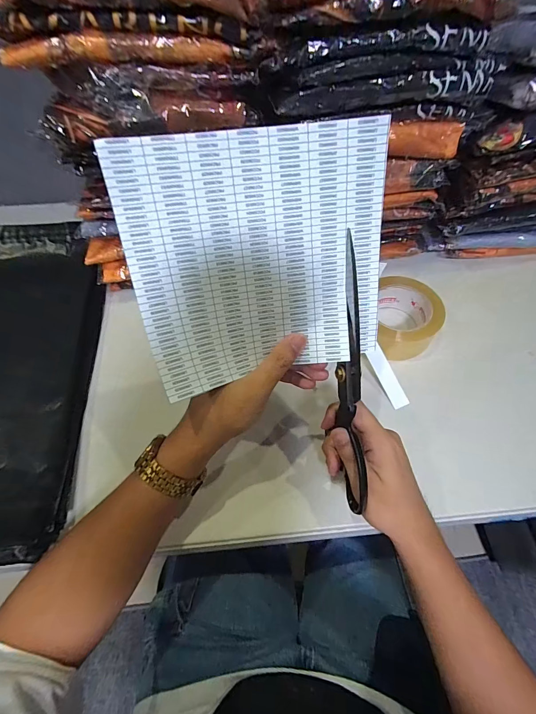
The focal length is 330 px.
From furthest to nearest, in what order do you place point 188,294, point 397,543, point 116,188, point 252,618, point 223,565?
point 223,565 > point 252,618 > point 397,543 > point 188,294 > point 116,188

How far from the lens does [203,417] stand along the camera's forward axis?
27.6 cm

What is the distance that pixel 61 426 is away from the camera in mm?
396

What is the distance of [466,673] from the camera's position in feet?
0.948

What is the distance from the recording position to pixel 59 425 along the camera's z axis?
0.396 metres

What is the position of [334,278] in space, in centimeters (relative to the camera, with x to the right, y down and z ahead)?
(5.5, -6.4, 27.0)

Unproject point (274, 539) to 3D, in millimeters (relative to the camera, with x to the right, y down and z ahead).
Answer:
(7, 198, 357)

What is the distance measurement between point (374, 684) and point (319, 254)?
1.617ft

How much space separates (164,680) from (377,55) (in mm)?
747

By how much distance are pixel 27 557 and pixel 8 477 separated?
0.093 m

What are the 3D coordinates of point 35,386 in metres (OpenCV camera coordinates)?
(-0.295, 0.038, 0.417)

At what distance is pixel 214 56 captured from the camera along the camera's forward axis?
314 millimetres

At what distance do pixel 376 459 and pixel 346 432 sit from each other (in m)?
0.043

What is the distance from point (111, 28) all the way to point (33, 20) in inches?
2.63

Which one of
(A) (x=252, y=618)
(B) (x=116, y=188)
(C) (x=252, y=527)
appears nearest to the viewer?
(B) (x=116, y=188)

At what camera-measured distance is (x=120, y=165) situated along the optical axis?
208 mm

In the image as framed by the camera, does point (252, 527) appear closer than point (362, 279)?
No

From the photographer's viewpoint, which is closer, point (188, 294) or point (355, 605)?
point (188, 294)

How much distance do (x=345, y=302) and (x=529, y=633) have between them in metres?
1.162

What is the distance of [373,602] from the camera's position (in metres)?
0.452

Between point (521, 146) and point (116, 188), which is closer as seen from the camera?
point (116, 188)

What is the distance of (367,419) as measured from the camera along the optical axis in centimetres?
32.2

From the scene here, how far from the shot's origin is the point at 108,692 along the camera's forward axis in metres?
0.838
